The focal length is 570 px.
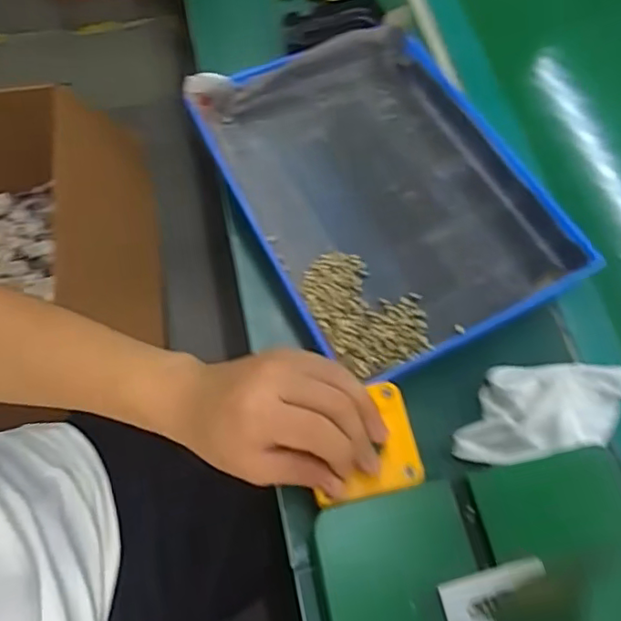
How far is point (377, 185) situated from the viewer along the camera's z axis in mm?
515

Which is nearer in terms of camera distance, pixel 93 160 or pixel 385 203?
pixel 385 203

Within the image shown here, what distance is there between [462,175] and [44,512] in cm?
46.2

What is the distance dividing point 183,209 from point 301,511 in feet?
3.393

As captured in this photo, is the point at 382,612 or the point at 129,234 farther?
the point at 129,234

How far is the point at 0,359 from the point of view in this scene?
16.51 inches

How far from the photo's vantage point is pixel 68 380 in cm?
41.5

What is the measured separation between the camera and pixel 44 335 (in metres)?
0.413

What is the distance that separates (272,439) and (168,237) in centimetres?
109.9

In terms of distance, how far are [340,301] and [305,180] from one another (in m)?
0.130

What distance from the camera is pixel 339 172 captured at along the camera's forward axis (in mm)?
524

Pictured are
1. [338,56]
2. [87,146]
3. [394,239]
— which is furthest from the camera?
[87,146]

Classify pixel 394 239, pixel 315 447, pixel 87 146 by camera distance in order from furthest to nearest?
pixel 87 146 → pixel 394 239 → pixel 315 447

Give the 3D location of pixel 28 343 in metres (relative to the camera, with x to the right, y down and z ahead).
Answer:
(-0.197, 0.022, 0.412)

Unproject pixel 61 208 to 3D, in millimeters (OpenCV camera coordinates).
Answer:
(-570, -237, 1321)

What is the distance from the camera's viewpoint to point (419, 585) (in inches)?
14.19

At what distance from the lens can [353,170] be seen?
52.3cm

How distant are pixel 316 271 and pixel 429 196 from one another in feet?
0.425

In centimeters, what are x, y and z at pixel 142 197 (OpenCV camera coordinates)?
(-38.4, -26.2, 131.5)

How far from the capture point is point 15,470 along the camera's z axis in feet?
1.654

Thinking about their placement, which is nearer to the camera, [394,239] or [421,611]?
[421,611]

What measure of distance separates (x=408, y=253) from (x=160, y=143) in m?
0.932

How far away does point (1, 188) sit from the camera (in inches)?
51.12
